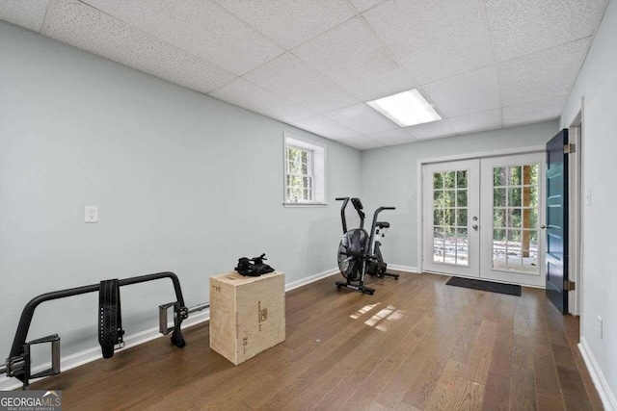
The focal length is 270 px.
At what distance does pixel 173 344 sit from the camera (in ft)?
7.68

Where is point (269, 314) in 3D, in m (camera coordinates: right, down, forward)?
(-0.33, 0.92, 2.28)

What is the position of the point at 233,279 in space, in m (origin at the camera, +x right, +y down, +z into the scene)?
(-0.61, 0.61, 2.21)

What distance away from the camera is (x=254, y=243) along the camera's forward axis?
3389mm

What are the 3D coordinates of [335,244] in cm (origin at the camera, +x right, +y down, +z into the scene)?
(48, 69, 485)

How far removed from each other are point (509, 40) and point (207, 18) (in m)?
2.14

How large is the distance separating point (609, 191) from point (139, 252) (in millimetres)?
3422

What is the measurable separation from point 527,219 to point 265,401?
4354 millimetres

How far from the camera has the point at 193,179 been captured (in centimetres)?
277

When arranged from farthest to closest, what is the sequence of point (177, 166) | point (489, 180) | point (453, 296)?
point (489, 180) > point (453, 296) > point (177, 166)

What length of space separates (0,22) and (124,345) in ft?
7.95

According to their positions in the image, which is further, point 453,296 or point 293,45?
point 453,296

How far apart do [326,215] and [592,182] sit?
323cm

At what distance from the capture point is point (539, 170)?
155 inches

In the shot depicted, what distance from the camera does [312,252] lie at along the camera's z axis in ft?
14.2

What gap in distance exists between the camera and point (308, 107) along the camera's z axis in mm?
3275

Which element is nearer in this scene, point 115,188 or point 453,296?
point 115,188

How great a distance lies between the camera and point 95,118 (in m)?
2.15

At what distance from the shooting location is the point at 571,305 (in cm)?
291

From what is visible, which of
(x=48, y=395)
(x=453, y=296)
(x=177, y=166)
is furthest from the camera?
(x=453, y=296)

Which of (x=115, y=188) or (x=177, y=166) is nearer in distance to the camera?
(x=115, y=188)

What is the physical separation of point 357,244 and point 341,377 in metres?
2.26

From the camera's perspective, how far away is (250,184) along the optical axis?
336 cm
